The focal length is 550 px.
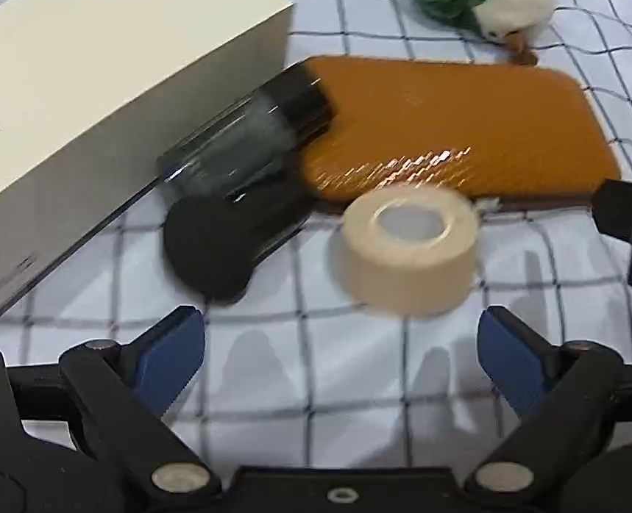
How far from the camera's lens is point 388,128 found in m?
0.218

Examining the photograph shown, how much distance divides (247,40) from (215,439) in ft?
0.472

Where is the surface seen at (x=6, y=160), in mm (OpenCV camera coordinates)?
(-96, -27, 149)

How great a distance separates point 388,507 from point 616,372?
5.3cm

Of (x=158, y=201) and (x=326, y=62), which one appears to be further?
(x=326, y=62)

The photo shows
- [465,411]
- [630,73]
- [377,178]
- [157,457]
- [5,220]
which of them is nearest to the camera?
[157,457]

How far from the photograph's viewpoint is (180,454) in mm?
69

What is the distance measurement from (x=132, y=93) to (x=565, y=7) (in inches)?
11.07

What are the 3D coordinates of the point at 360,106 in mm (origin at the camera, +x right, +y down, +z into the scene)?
(19, -62, 222)

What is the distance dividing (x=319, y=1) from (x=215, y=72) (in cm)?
11.9

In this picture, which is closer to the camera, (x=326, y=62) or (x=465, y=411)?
(x=465, y=411)

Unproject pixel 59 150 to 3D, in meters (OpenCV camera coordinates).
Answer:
(-0.080, -0.031, 0.155)

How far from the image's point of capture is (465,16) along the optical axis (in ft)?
0.896

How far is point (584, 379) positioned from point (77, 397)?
8.5 cm

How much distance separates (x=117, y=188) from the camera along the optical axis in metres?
0.193

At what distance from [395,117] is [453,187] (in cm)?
3.9

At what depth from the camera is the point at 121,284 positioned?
0.194 metres

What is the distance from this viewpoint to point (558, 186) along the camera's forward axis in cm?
21.6

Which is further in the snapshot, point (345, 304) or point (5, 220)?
point (345, 304)

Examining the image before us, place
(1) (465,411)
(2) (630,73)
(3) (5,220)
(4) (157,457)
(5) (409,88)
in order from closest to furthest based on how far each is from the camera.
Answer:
(4) (157,457)
(3) (5,220)
(1) (465,411)
(5) (409,88)
(2) (630,73)

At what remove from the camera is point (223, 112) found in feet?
0.652

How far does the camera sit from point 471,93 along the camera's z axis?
231mm

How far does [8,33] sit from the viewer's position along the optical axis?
0.570ft
